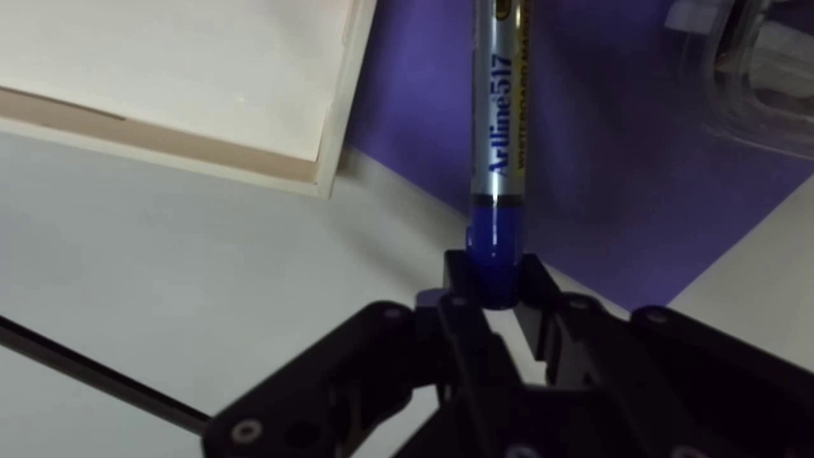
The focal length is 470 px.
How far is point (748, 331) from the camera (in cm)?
31.4
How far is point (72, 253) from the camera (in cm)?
22.9
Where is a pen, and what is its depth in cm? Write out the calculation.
Position in the image: (501, 179)
Endpoints: (472, 153), (525, 154)
Size in pixels = √((525 − 472)² + (154 − 153)²) = 53 px
Physical size ≈ 1.7 cm
Depth = focal length × physical size ÷ size in pixels = 470 × 1.7 ÷ 53 = 15.1 cm
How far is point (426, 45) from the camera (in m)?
0.198
